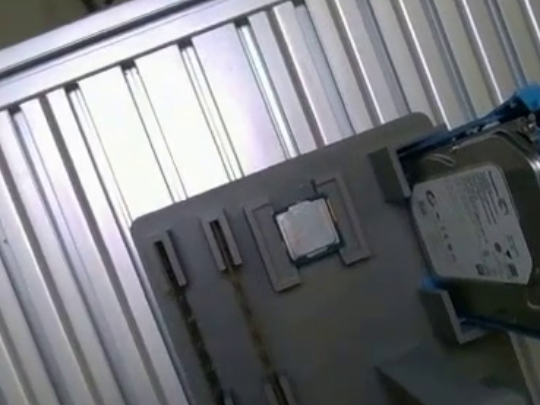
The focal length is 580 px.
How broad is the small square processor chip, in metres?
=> About 0.034m.
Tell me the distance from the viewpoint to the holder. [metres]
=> 0.372m.
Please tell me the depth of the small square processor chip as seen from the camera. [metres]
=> It's 0.358m away.
